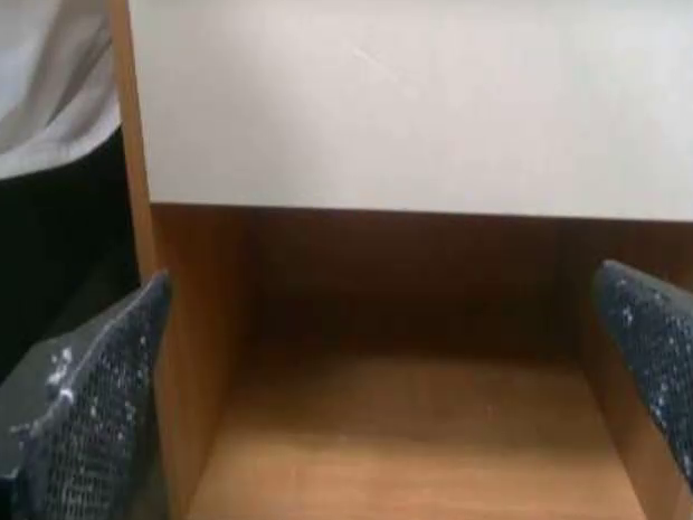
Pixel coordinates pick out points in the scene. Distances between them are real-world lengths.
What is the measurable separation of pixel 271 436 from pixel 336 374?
0.10 metres

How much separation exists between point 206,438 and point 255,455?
0.05 m

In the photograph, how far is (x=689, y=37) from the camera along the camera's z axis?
299 millimetres

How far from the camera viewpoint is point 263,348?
62.5 centimetres

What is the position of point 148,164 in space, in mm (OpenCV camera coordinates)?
(-129, -46, 349)

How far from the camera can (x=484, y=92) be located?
31.8 cm

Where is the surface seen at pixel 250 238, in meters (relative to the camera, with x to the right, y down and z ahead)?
(-0.112, -0.019, 0.636)

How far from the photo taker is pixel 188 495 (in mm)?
467

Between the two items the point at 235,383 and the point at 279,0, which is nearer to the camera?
the point at 279,0

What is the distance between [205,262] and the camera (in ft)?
1.57

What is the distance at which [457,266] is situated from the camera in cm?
68.1

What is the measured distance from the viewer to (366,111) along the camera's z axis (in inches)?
12.89

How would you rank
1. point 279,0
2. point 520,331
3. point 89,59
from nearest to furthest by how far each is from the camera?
point 279,0 < point 89,59 < point 520,331

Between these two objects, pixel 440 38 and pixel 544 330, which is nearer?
pixel 440 38

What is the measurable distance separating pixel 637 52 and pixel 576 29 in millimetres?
36

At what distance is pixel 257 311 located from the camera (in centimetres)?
66.5

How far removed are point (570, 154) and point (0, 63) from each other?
13.46 inches

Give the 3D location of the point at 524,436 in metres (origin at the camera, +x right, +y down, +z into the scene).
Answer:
(0.172, 0.128, 0.526)

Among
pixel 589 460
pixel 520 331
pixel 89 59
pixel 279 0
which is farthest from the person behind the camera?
pixel 520 331

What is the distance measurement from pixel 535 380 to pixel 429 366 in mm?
113

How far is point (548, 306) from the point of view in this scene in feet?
2.23

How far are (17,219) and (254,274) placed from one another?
0.29 metres

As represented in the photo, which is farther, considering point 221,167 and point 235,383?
point 235,383
